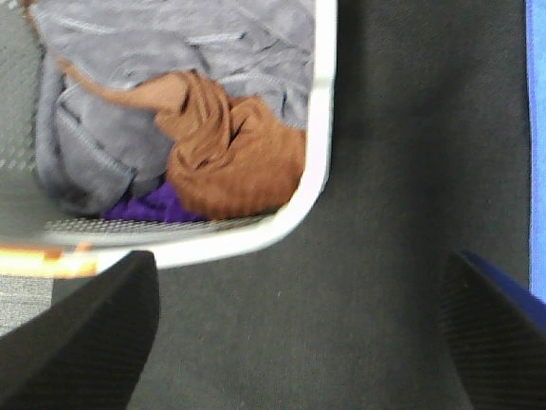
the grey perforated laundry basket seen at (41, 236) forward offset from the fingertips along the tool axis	16.0 cm
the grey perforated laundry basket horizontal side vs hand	left
